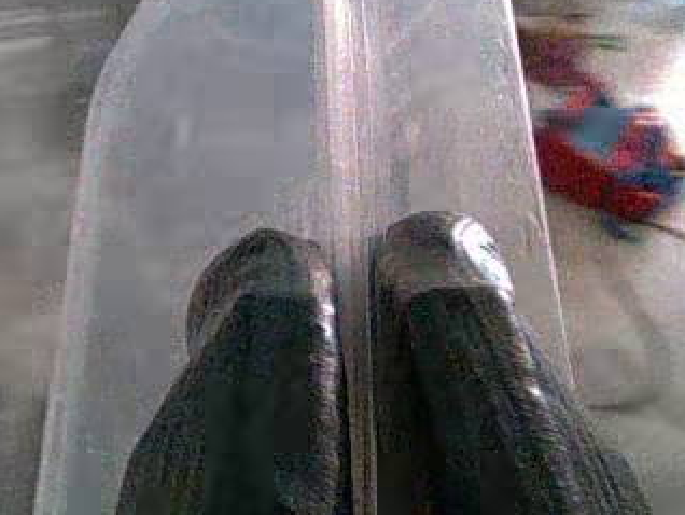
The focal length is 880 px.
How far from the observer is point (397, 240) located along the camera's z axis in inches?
3.60

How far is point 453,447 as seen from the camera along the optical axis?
6.4 cm

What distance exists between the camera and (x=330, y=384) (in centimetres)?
6.8

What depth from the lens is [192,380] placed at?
0.225 feet

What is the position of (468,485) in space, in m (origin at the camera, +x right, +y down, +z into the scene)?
(0.009, 0.016, 0.062)

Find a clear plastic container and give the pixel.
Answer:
[319,126]

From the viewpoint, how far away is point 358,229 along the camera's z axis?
0.324 ft

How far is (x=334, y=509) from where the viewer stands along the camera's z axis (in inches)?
2.44

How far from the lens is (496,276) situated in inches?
3.20

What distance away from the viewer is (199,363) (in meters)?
0.07
